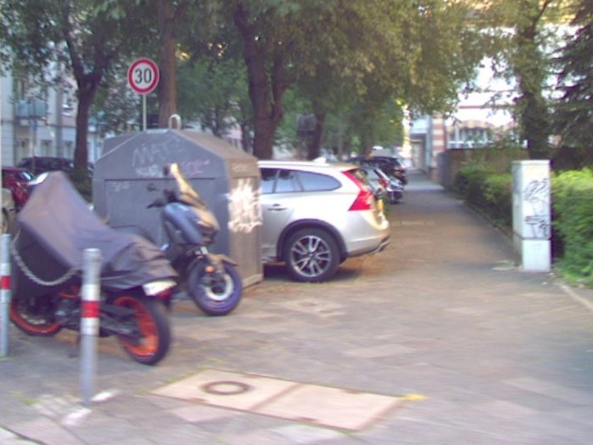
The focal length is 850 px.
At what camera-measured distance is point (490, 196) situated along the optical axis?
2272cm

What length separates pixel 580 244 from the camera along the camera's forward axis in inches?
431

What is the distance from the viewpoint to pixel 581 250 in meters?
11.0

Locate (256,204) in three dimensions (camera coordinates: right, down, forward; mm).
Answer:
(-488, -211, 10051)

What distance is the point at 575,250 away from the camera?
11063 mm

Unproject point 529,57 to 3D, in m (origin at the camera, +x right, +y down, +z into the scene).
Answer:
(5.43, -3.85, 21.14)

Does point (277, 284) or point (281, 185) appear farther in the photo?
point (281, 185)

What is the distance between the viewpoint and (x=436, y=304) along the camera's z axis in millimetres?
8805

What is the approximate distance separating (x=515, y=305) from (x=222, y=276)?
9.53 ft

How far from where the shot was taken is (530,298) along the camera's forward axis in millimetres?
9482

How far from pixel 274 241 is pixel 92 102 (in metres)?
23.2

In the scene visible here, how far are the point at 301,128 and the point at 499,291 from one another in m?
29.7

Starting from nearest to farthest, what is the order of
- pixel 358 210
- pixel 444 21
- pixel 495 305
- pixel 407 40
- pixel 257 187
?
pixel 495 305
pixel 257 187
pixel 358 210
pixel 407 40
pixel 444 21

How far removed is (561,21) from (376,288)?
20.4 metres

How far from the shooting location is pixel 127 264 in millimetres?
5706

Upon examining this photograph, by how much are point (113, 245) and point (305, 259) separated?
18.3 ft

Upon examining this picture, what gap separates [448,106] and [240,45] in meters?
11.3

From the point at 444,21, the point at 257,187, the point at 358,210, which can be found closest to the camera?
the point at 257,187

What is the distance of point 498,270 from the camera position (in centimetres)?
1175

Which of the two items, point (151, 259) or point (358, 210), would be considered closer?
point (151, 259)

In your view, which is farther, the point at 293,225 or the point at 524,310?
the point at 293,225

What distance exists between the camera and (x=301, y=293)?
9.48 metres

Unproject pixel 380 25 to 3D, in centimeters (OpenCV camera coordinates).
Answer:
(158, -371, 1669)
